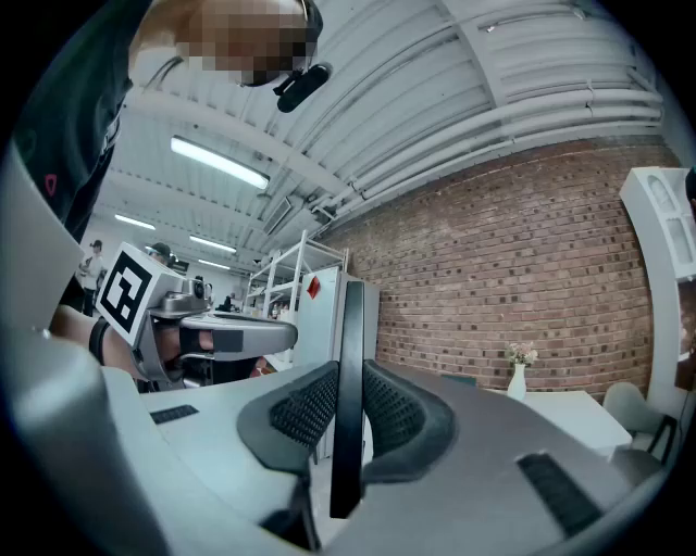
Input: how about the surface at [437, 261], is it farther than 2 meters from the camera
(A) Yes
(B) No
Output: B
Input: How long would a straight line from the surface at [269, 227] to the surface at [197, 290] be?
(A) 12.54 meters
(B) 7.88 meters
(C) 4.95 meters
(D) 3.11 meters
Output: D
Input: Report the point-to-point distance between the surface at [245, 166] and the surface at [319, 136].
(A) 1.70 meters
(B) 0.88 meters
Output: B
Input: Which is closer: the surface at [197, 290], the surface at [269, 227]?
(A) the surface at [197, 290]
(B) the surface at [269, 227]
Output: A
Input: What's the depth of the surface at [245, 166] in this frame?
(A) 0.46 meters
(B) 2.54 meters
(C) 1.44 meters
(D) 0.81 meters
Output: C
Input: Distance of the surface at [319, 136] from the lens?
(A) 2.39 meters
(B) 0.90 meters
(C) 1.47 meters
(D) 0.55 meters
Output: C
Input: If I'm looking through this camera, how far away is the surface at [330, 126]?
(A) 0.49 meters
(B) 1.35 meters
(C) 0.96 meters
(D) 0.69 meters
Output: B
